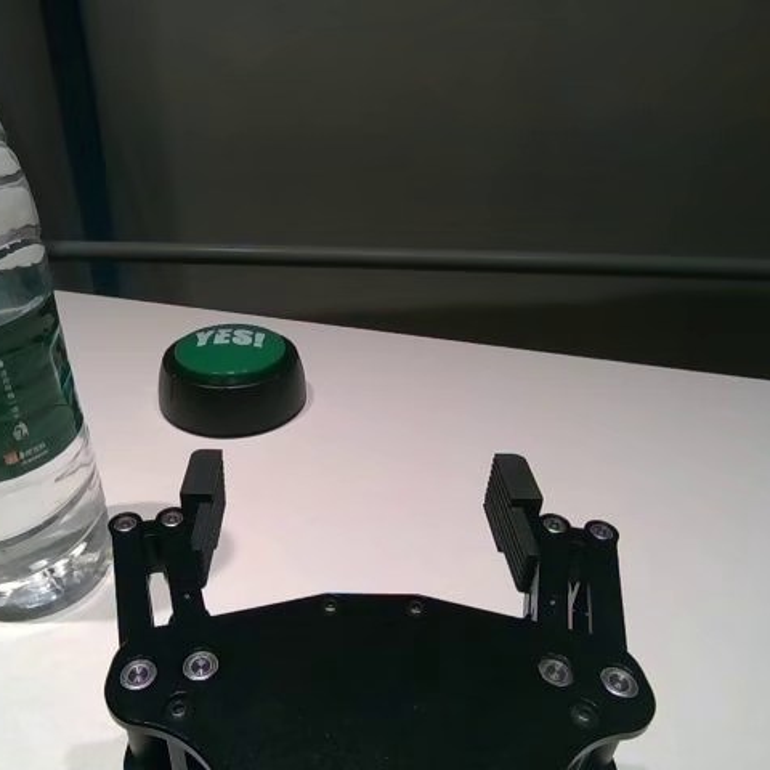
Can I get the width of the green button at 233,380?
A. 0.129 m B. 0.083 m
B

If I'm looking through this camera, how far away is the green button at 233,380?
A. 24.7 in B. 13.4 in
B

